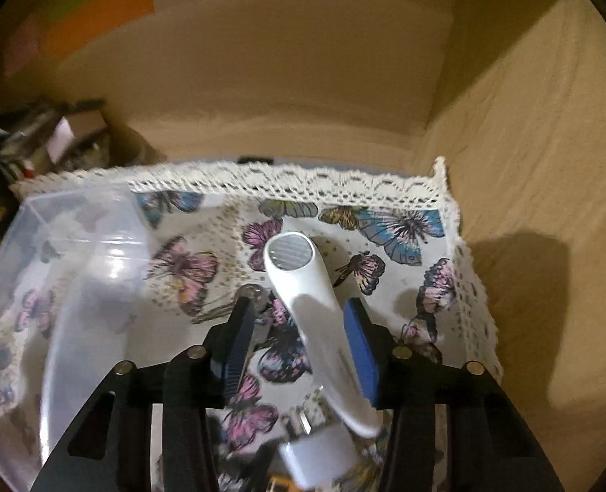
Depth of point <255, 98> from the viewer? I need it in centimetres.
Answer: I'd estimate 24 cm.
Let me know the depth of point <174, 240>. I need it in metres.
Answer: It's 0.20 m away.
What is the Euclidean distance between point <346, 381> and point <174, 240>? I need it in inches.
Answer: About 7 in, straight-line.
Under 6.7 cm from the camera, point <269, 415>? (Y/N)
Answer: N
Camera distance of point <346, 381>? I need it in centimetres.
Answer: Roughly 12 cm.
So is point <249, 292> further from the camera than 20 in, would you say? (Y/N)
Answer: N
